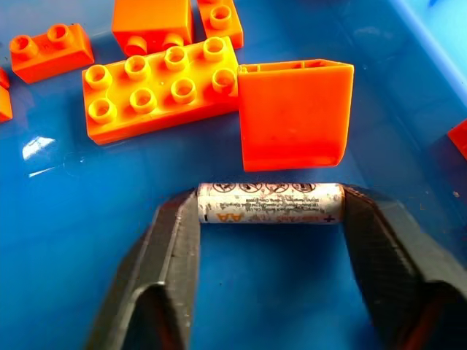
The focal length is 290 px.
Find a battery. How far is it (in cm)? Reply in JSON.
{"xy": [270, 203], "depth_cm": 9.1}
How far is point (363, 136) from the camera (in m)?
0.106
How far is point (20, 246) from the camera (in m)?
0.102
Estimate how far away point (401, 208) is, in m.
0.073
